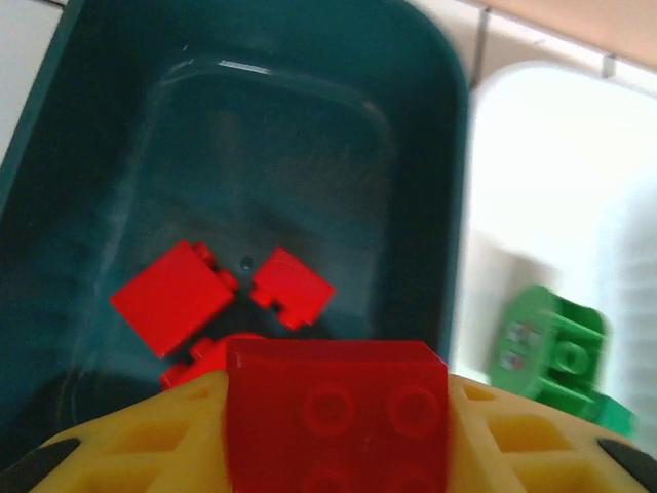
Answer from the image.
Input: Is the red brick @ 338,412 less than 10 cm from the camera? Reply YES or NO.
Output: YES.
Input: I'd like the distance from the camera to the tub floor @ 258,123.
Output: Approximately 22.0 cm.
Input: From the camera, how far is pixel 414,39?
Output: Approximately 18.3 cm.
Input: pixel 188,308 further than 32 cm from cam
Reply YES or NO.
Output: NO.
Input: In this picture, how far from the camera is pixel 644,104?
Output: Approximately 20.1 cm.
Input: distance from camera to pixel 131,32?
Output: Approximately 17.6 cm.
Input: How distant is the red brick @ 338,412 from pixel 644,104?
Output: Approximately 22.7 cm.
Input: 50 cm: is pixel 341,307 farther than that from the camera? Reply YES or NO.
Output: NO.
